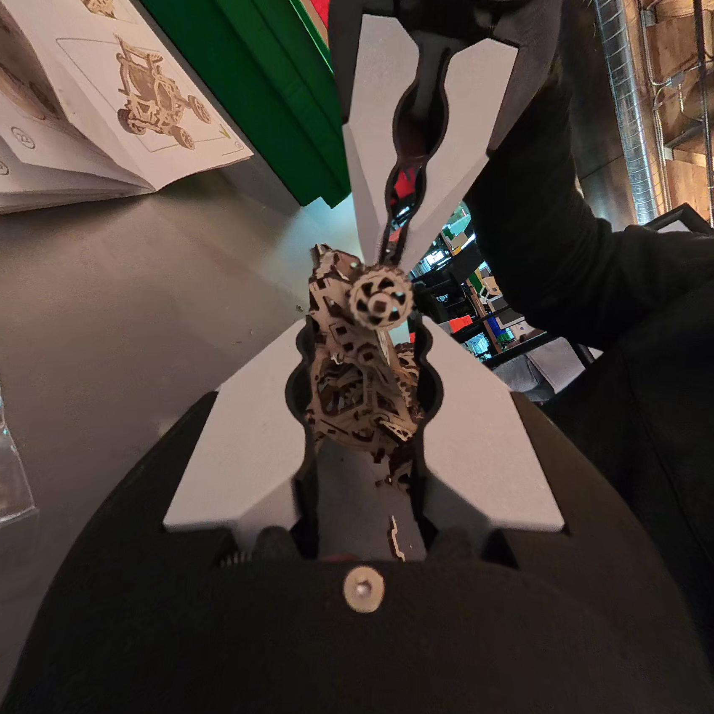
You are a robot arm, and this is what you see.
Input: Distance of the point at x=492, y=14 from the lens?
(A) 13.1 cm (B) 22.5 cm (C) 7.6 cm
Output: (A) 13.1 cm
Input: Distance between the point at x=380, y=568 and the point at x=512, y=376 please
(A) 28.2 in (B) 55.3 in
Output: (B) 55.3 in
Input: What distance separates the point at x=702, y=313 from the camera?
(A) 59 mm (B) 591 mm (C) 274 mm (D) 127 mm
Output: (C) 274 mm
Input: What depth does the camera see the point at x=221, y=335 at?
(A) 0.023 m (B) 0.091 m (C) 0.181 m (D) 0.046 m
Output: (C) 0.181 m
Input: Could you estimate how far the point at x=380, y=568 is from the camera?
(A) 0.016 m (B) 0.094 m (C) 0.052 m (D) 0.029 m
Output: (C) 0.052 m
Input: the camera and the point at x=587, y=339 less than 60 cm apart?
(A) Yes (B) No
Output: (A) Yes
